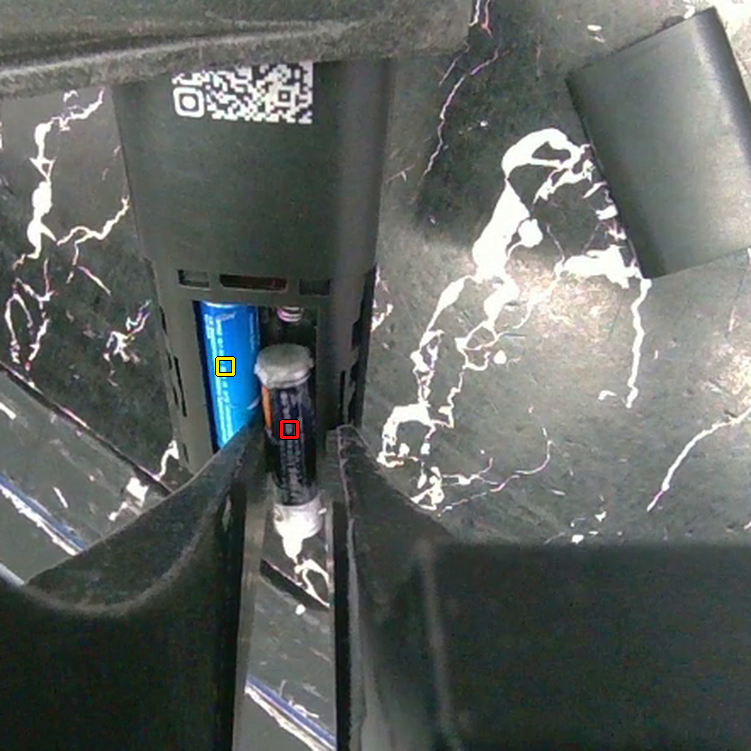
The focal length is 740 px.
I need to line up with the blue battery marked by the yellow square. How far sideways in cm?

1.1cm to the left

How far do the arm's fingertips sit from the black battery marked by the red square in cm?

1.3cm

